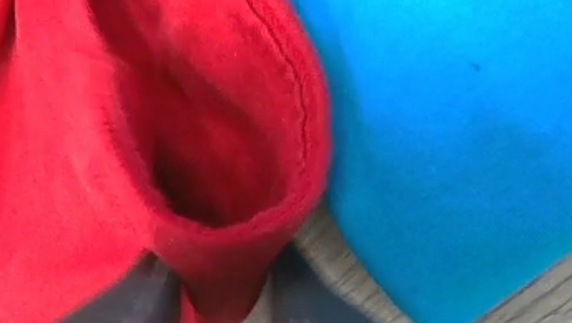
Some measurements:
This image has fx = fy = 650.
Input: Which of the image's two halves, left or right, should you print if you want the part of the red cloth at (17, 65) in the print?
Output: left
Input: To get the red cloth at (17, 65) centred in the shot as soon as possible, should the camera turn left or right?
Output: left
